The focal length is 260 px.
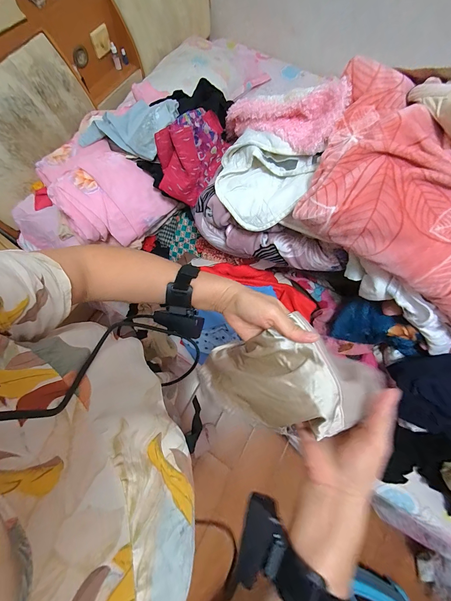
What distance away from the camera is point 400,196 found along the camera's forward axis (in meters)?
0.386

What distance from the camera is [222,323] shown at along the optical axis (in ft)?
2.598

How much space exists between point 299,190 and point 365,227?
0.444 ft

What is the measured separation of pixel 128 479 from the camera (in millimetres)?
241

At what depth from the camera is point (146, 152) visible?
637mm

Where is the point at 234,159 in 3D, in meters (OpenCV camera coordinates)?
(0.018, -0.327, 0.559)

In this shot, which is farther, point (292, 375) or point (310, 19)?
point (310, 19)

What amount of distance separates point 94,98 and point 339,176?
112.0cm

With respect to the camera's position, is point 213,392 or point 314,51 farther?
point 314,51

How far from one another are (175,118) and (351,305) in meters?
0.648

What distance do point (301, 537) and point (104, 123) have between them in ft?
3.140

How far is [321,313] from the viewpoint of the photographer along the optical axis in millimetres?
749

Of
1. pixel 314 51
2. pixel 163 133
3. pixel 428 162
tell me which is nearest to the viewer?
pixel 428 162

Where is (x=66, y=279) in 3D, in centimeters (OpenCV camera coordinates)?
(-18.4, -2.5, 27.7)

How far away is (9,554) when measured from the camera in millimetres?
149

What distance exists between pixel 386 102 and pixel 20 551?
67.8 centimetres

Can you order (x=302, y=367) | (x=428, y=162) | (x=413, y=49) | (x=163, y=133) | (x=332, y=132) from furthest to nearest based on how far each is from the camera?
(x=413, y=49) > (x=163, y=133) > (x=332, y=132) > (x=428, y=162) > (x=302, y=367)

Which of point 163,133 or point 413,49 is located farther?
point 413,49

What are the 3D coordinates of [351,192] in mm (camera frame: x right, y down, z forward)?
(184, -166, 393)

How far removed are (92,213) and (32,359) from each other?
21.88 inches

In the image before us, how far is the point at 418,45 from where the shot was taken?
3.824ft

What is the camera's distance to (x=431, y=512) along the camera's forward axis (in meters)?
0.849

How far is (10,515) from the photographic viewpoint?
155 mm
